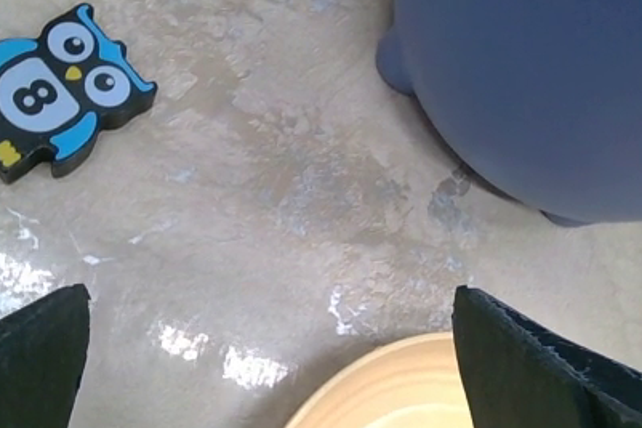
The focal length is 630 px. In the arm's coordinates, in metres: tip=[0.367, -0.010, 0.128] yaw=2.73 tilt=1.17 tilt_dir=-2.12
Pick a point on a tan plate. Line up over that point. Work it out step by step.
Tan plate: pixel (386, 423)
Going straight down, the gripper lands at: (189, 340)
Error right in the picture ≈ 0.084 m
Error up in the picture ≈ -0.033 m
Picture right, in the arm's axes = (cos(yaw), sin(yaw)) = (cos(2.73), sin(2.73)) = (-0.916, 0.400)
Picture up, in the arm's axes = (-sin(yaw), cos(yaw)) = (-0.400, -0.916)
Move = error right × picture right + error up × picture up = 0.084 × (-0.916, 0.400) + (-0.033) × (-0.400, -0.916) = (-0.064, 0.064) m
New position = tip + move = (0.367, -0.010) + (-0.064, 0.064) = (0.303, 0.054) m
Distance to move = √((-0.064)² + 0.064²) = 0.091 m
Lined up already (within 0.02 m)? 0.091 ≥ 0.02, so no
